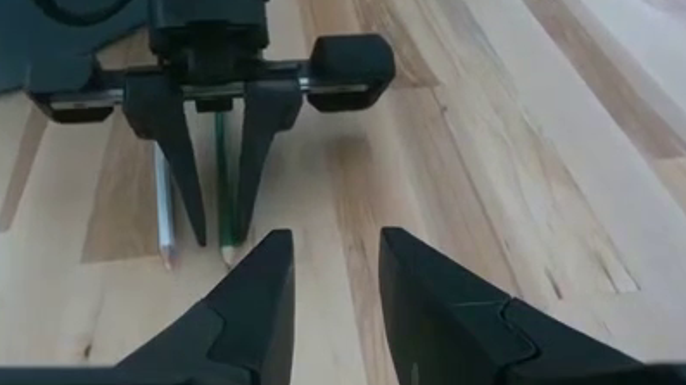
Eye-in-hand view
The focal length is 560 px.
<question>Please report the distance between the lens and the point at x=40, y=209.
A: 717 mm
B: 464 mm
C: 300 mm</question>
<answer>C</answer>
<question>Determine whether the point at x=323, y=12 or the point at x=365, y=50 is closer to the camera.
A: the point at x=365, y=50
B: the point at x=323, y=12</question>
<answer>A</answer>
<question>Can you see whether the point at x=173, y=140 or the point at x=491, y=171 is farther from the camera?
A: the point at x=173, y=140
B: the point at x=491, y=171</question>
<answer>B</answer>
<question>Work out whether the point at x=610, y=159 or the point at x=121, y=354 is the more distant one.
A: the point at x=121, y=354
B: the point at x=610, y=159</question>
<answer>B</answer>
